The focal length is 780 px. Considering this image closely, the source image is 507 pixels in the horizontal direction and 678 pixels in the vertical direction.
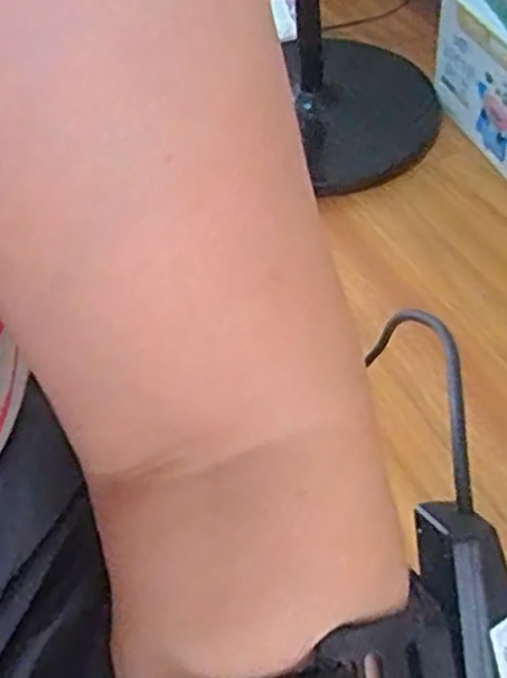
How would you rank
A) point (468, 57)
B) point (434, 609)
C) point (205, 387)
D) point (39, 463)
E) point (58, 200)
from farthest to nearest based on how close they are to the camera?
point (468, 57), point (39, 463), point (434, 609), point (205, 387), point (58, 200)

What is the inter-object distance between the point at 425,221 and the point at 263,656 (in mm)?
964

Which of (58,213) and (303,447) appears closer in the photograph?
(58,213)

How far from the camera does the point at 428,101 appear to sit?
4.147ft

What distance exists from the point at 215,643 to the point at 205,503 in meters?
0.03

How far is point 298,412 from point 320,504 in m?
0.02

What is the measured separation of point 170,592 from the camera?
20.4 centimetres

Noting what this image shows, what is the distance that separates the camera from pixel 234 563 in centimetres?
19.5

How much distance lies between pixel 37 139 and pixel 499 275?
0.94 meters

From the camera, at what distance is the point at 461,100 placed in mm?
1145

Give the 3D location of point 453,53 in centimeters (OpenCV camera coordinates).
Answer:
(30.2, -43.1, 112.7)

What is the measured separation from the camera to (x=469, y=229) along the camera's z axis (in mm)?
1054

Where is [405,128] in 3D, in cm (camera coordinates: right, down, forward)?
(26.6, -36.9, 132.2)

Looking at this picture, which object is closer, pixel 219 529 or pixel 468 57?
pixel 219 529

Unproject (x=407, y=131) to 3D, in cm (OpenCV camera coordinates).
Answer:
(26.9, -36.2, 131.7)

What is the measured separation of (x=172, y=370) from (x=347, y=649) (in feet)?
0.28

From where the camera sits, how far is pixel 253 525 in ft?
0.64

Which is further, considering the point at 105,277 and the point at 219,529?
the point at 219,529

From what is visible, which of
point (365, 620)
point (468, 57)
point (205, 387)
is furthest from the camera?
point (468, 57)

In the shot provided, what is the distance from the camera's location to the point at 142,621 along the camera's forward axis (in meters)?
0.21

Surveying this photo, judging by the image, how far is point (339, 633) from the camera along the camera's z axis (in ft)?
0.66

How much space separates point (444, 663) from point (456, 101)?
1073 mm

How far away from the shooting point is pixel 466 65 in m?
1.10
